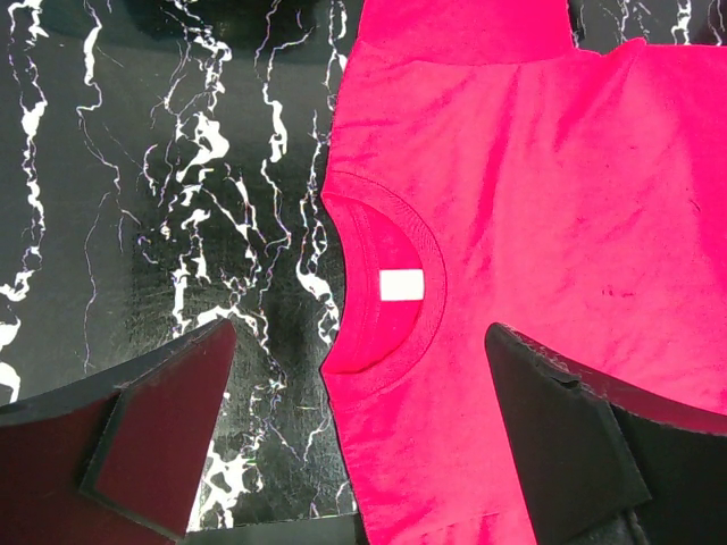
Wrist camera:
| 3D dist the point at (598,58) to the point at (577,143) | 96 mm |
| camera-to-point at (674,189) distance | 431 mm |
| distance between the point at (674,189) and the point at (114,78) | 510 mm |
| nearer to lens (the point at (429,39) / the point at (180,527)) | the point at (180,527) |
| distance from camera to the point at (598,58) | 432 mm |
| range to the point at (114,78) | 337 mm |
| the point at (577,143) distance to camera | 414 mm |
